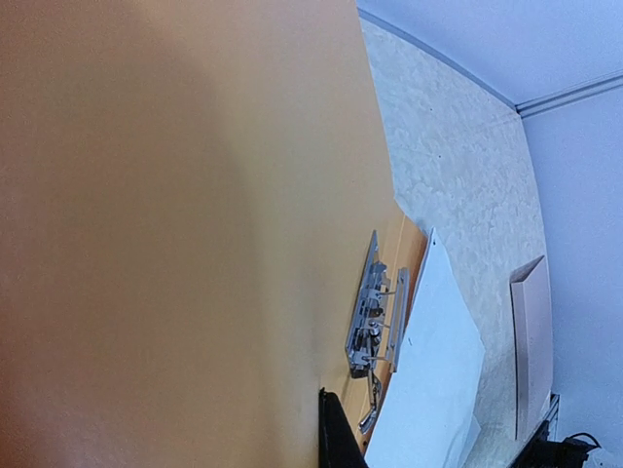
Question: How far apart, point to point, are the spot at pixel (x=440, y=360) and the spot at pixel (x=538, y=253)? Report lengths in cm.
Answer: Approx. 43.4 cm

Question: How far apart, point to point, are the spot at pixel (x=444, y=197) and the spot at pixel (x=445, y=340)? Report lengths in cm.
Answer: Approx. 17.0 cm

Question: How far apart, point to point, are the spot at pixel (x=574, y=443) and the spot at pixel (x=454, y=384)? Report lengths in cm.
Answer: Approx. 42.5 cm

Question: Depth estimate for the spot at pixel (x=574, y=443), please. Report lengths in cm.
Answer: Approx. 44.9 cm

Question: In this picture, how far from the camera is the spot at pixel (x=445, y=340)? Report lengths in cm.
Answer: Approx. 35.5 cm

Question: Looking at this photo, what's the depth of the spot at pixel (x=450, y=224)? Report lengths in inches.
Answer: Approx. 15.7 in

